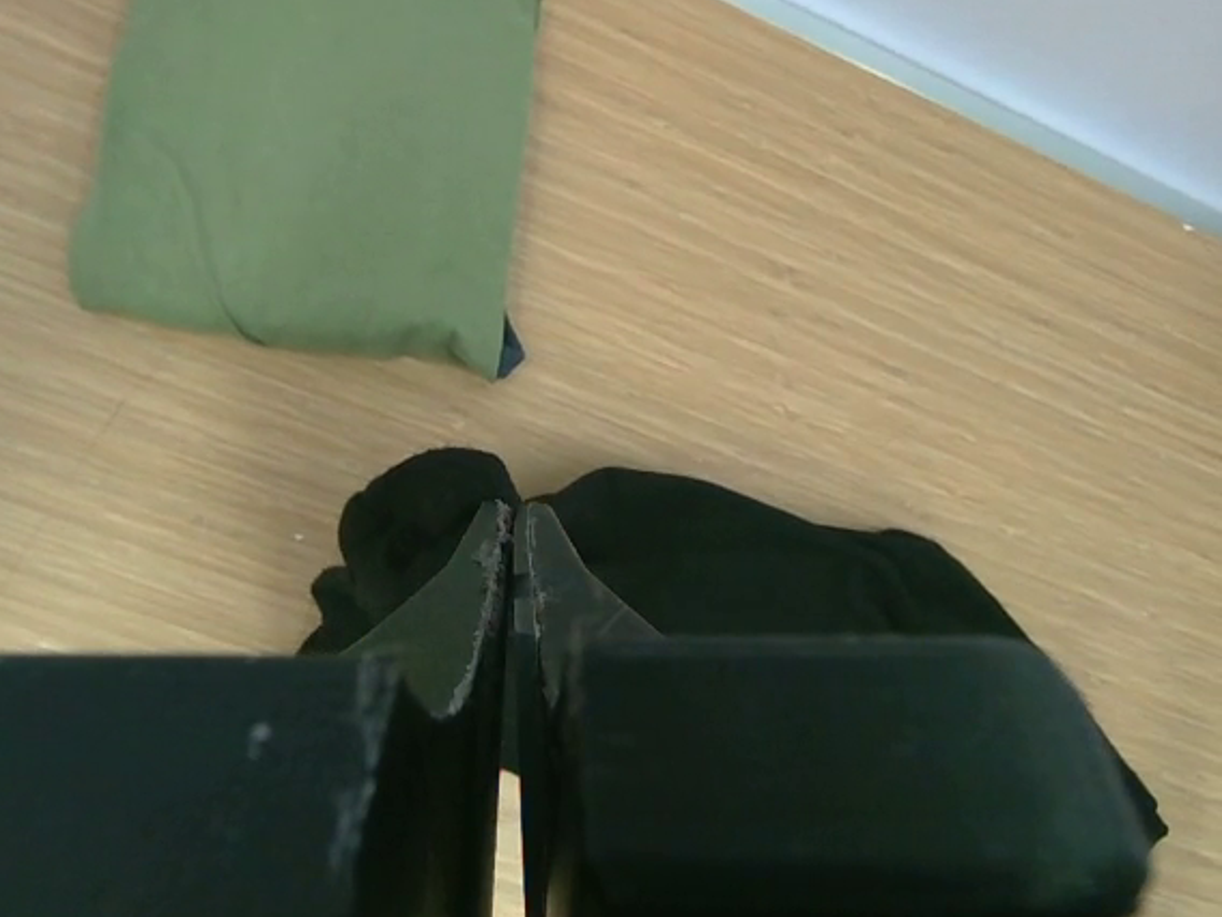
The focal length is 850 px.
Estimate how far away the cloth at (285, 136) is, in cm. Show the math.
True span ≈ 20.6 cm
Endpoints: (106, 101), (517, 183)
Span in the image = √((517 − 106)² + (183 − 101)²) = 419 px
Distance from the camera = focal length × true span ÷ span in the image = 850 × 20.6 ÷ 419 = 41.8 cm
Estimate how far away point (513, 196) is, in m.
0.43
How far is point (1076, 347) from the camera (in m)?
0.54
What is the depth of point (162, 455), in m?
0.40
